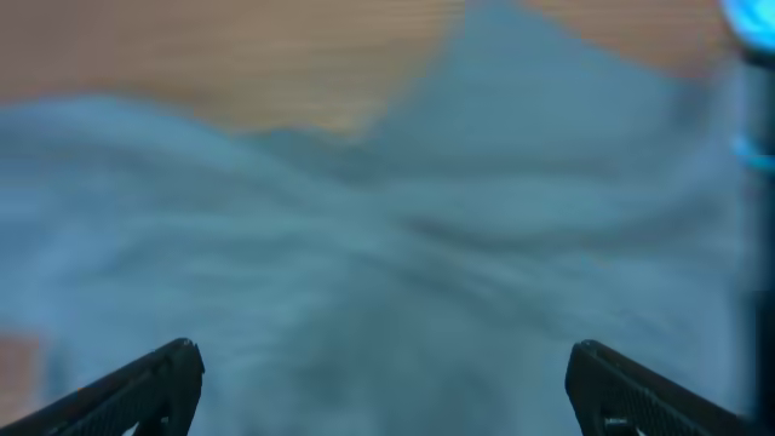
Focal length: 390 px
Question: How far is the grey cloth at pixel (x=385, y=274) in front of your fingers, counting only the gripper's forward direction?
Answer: The grey cloth at pixel (x=385, y=274): 20.2 centimeters.

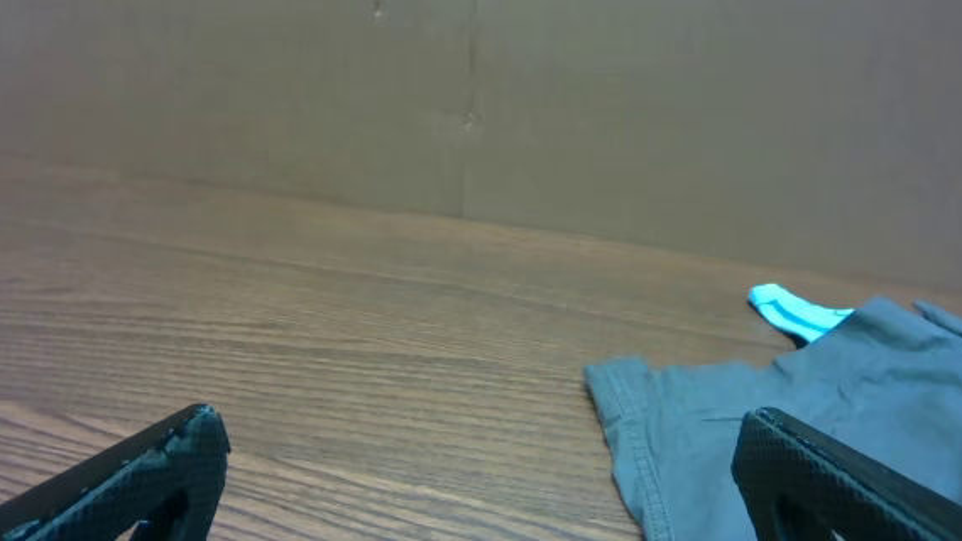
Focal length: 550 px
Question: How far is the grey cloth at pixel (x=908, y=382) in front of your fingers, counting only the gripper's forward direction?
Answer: The grey cloth at pixel (x=908, y=382): 22.4 centimeters.

